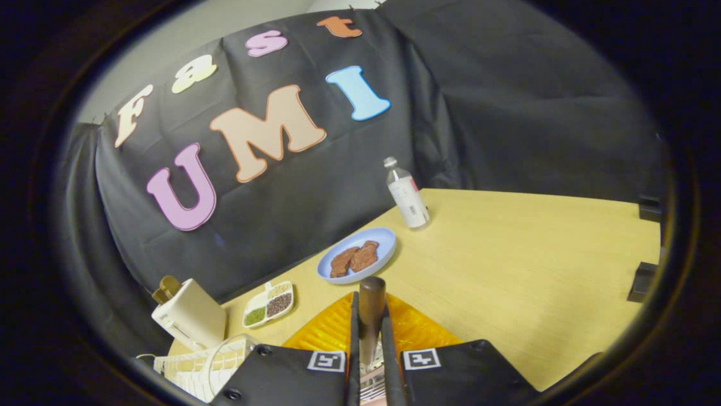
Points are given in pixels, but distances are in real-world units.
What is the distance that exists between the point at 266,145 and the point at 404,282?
0.704m

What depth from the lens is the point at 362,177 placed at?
830mm

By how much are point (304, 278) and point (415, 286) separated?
0.324 m

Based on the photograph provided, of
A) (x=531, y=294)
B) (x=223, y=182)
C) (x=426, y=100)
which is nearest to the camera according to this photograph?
(x=531, y=294)

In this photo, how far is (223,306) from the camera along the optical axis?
20.94 inches

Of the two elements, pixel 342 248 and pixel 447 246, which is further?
pixel 342 248

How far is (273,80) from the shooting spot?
689mm

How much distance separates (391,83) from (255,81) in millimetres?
616

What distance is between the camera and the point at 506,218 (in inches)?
13.84

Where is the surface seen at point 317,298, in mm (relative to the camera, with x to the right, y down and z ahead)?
(-92, 230, 394)

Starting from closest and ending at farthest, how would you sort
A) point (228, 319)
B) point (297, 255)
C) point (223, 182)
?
point (228, 319), point (223, 182), point (297, 255)

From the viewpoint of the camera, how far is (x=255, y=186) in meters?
0.704

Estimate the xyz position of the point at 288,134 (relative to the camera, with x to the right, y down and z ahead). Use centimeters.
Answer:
(-27.8, -30.4, 74.0)

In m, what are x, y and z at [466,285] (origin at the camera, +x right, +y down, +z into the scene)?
(0.155, 0.136, 0.256)

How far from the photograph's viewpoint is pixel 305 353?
6.5 centimetres

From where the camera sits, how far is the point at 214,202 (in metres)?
0.646

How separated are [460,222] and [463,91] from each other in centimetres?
78.5

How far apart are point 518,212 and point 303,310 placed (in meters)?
0.505

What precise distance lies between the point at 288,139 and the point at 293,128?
5.8cm

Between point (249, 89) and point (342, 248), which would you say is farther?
point (249, 89)

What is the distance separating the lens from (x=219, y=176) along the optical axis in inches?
25.55

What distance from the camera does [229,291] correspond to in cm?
67.0

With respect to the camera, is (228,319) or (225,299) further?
(225,299)
